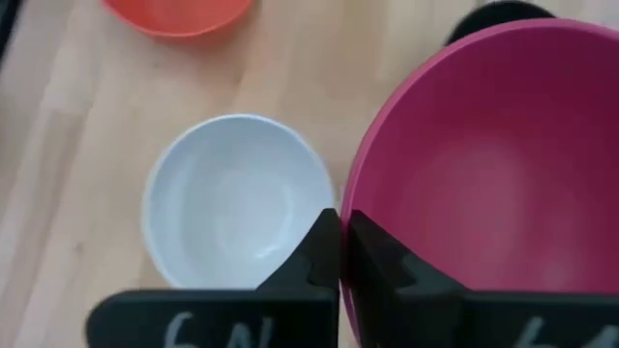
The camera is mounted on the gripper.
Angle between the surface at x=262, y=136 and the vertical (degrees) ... 31
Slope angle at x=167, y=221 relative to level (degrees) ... 51
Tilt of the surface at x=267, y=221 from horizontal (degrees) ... 11
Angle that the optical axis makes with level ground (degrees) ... 83
